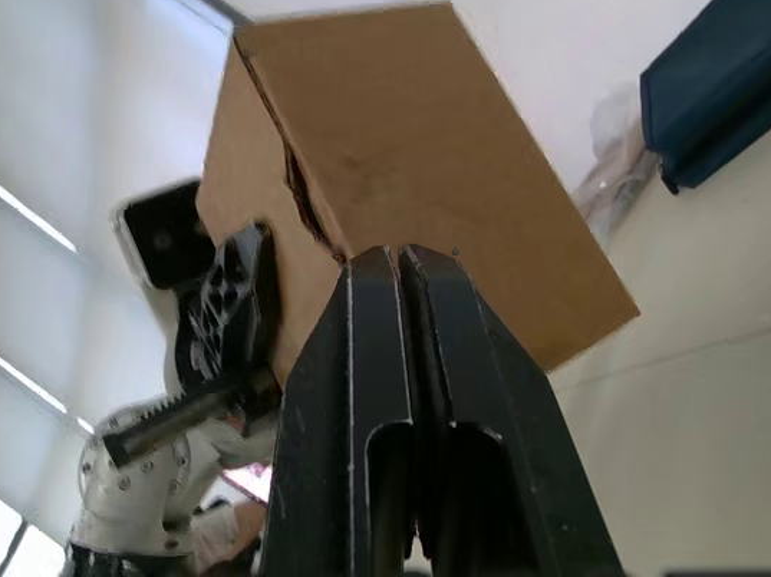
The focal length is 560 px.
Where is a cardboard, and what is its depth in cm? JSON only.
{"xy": [368, 131], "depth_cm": 12.9}
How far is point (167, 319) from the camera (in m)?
0.23
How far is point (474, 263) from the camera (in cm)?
12.3
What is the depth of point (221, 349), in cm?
17.8
